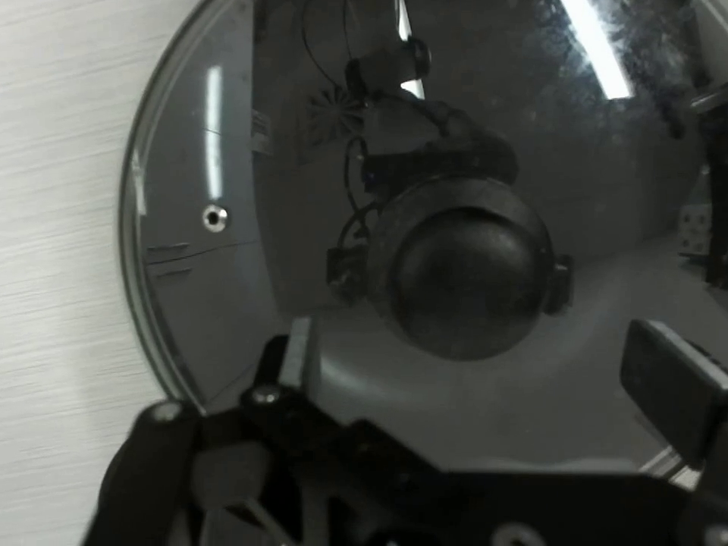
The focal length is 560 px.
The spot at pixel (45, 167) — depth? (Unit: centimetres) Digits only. 32.0
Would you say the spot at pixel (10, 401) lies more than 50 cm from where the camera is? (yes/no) No
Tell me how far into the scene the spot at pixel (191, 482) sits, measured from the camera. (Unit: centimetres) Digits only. 9.6
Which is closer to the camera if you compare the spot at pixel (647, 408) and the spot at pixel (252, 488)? spot at pixel (252, 488)
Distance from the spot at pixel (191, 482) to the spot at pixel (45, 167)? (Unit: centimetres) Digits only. 28.8
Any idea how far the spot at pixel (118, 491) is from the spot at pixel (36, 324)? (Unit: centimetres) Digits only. 29.8
